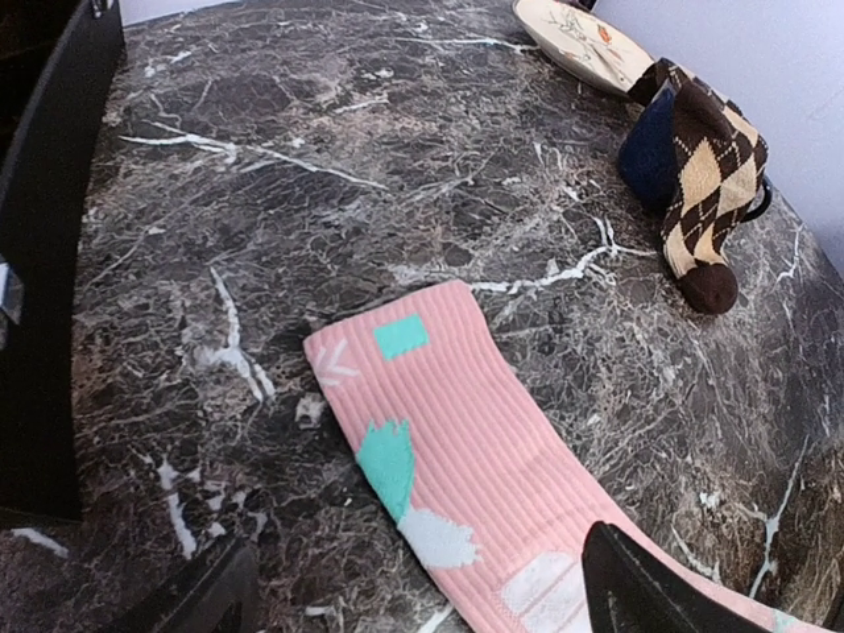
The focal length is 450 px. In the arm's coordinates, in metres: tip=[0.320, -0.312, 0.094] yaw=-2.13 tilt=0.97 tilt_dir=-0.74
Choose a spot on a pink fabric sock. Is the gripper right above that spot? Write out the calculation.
Pink fabric sock: at (476, 478)
Spot straight below the gripper: (366, 556)
Error right in the image ≈ 0.045 m
Error up in the image ≈ 0.032 m
Image right, in the arm's axes = (cos(yaw), sin(yaw)) = (cos(-2.13), sin(-2.13)) = (-0.531, -0.848)
Image up, in the arm's axes = (-sin(yaw), cos(yaw)) = (0.848, -0.531)
Move = error right · image right + error up · image up = 0.045 · (-0.531, -0.848) + 0.032 · (0.848, -0.531) = (0.003, -0.055) m
Target = tip + move = (0.320, -0.312) + (0.003, -0.055) = (0.323, -0.367) m
Length of the move = √(0.003² + (-0.055)²) = 0.055 m
Lined up (within 0.02 m)? 0.055 ≥ 0.02, so no
